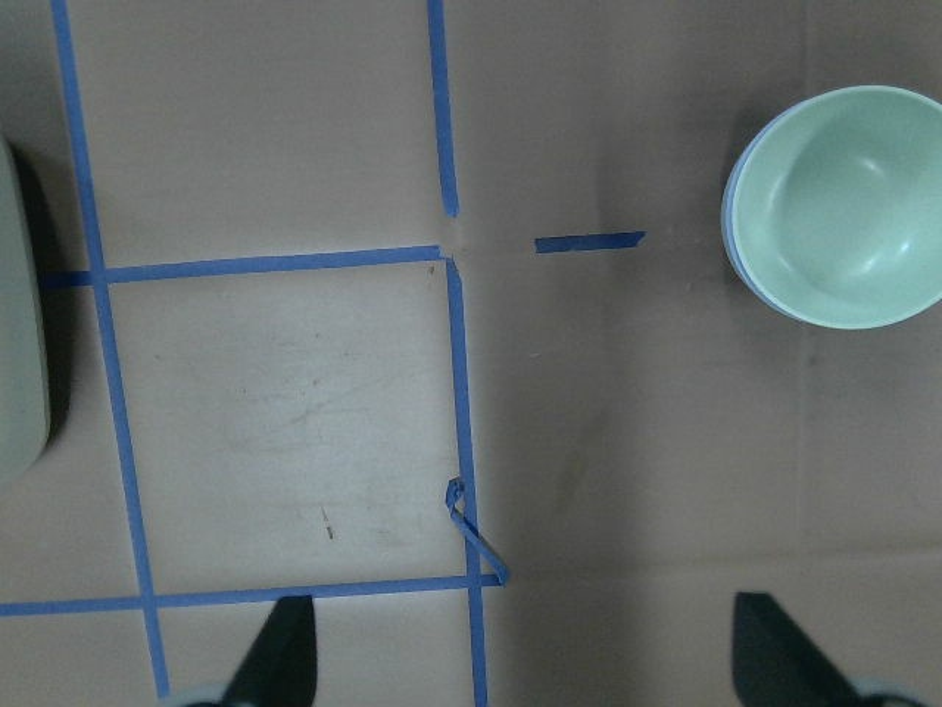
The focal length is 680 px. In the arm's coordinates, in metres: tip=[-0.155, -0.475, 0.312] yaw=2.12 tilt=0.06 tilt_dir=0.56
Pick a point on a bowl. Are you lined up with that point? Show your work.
Bowl: pixel (832, 199)
Where the gripper would land: (492, 364)
Gap right in the picture ≈ 0.224 m
Gap up in the picture ≈ 0.108 m
Picture right, in the arm's axes = (cos(yaw), sin(yaw)) = (cos(2.12), sin(2.12)) = (-0.522, 0.853)
Picture up, in the arm's axes = (-sin(yaw), cos(yaw)) = (-0.853, -0.522)
Move = gap right × picture right + gap up × picture up = 0.224 × (-0.522, 0.853) + 0.108 × (-0.853, -0.522) = (-0.209, 0.135) m
Goal = tip + move = (-0.155, -0.475) + (-0.209, 0.135) = (-0.364, -0.340) m
Distance to move = √((-0.209)² + 0.135²) = 0.249 m
Lined up (within 0.02 m)? 0.249 ≥ 0.02, so no
